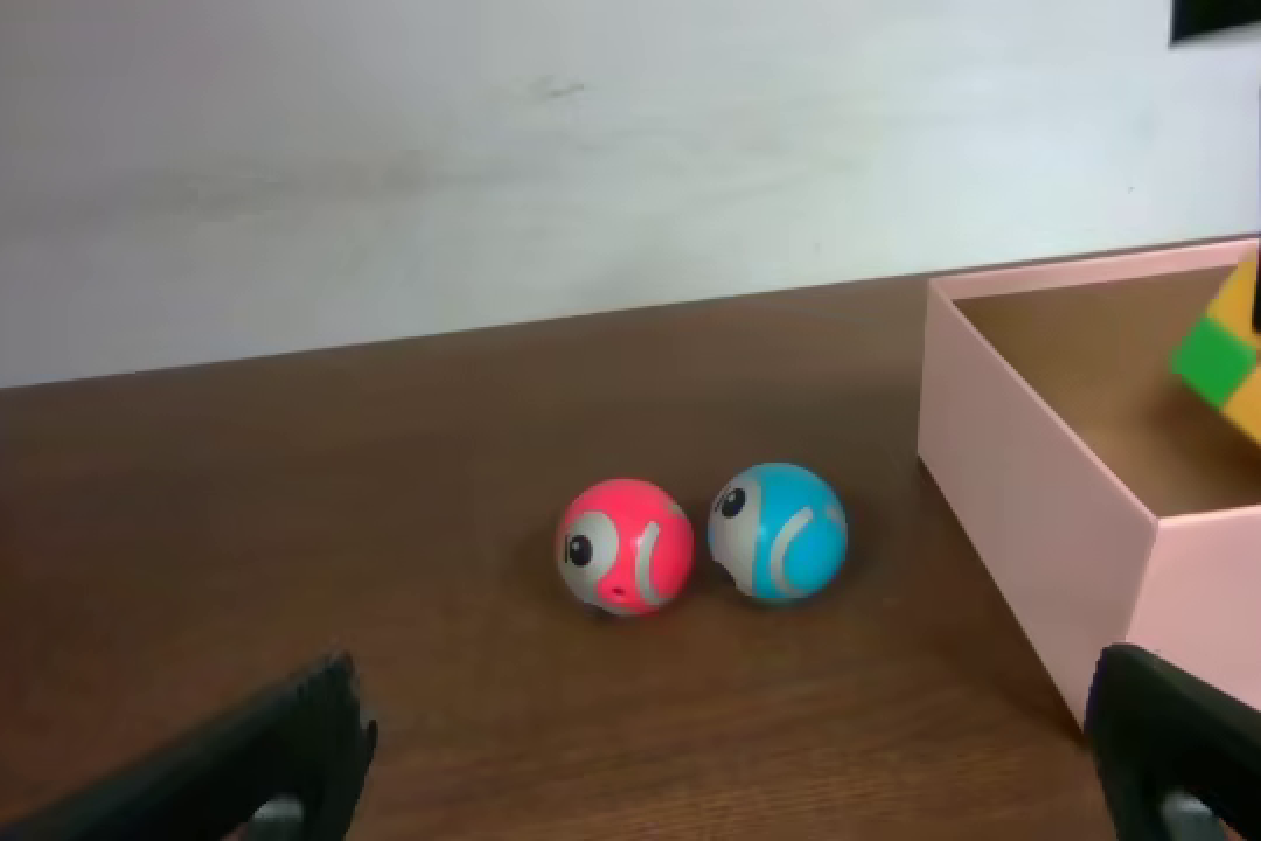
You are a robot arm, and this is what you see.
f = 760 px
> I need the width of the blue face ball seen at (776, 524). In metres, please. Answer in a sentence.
The width of the blue face ball seen at (776, 524) is 0.056 metres.
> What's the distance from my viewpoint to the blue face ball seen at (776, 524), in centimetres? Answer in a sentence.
The estimated depth of the blue face ball seen at (776, 524) from the camera is 30.2 centimetres.
